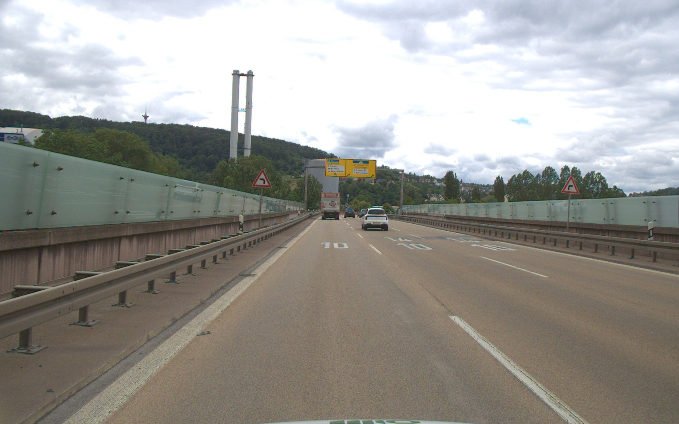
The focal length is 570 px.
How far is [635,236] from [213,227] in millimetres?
15291

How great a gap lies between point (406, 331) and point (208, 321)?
273 centimetres

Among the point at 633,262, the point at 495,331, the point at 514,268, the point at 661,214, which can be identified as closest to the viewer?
the point at 495,331

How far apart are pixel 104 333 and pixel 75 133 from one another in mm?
75078

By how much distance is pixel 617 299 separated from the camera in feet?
34.2

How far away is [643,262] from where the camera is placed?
57.3ft

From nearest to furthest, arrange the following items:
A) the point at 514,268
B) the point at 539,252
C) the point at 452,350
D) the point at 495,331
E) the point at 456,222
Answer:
the point at 452,350 < the point at 495,331 < the point at 514,268 < the point at 539,252 < the point at 456,222

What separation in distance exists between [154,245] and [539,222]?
75.8 ft

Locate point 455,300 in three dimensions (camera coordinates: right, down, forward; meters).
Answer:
(1.93, 1.54, 9.97)

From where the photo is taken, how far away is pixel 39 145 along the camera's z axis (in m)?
74.4

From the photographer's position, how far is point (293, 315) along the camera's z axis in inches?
330

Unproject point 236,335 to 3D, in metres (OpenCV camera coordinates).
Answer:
(-1.34, 1.49, 7.02)

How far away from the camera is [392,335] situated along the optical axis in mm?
7085

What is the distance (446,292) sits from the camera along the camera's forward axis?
36.1 ft

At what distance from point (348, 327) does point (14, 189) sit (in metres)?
4.47

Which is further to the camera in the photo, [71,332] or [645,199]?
[645,199]

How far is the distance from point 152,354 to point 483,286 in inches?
306

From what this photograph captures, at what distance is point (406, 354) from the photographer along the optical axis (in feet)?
20.4

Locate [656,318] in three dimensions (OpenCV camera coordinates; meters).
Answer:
(4.69, 1.57, 8.59)

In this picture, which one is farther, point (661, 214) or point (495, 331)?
point (661, 214)

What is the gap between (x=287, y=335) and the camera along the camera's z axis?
704 centimetres

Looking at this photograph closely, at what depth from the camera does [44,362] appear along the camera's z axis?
5.31m

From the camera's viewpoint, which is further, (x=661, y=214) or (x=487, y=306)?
(x=661, y=214)
